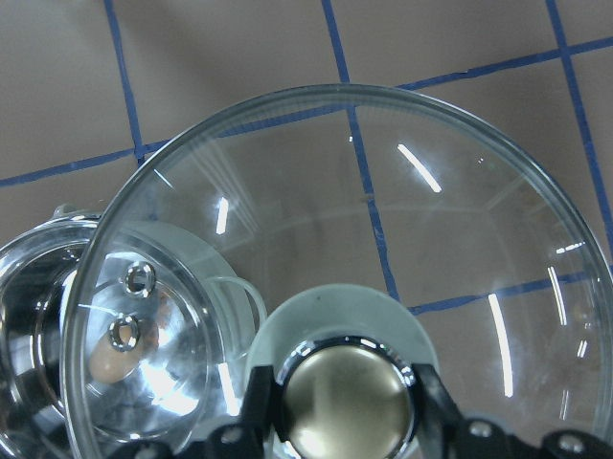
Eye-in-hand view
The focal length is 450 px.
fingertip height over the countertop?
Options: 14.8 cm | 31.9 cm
31.9 cm
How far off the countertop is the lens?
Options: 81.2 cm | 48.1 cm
48.1 cm
